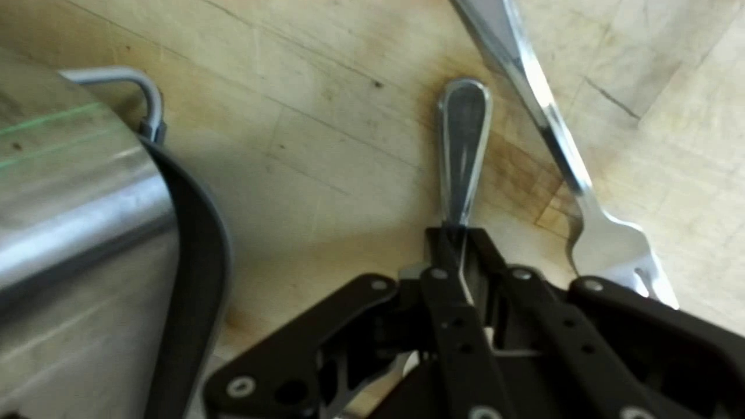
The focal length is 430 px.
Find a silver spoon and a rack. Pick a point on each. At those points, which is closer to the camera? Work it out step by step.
Silver spoon: at (464, 133), depth ≈ 15.5 cm
Rack: at (87, 203), depth ≈ 10.2 cm
Comparison: 10.2 < 15.5
Closer: rack
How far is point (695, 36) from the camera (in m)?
0.134
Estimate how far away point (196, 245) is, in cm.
14.0
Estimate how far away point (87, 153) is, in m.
0.106
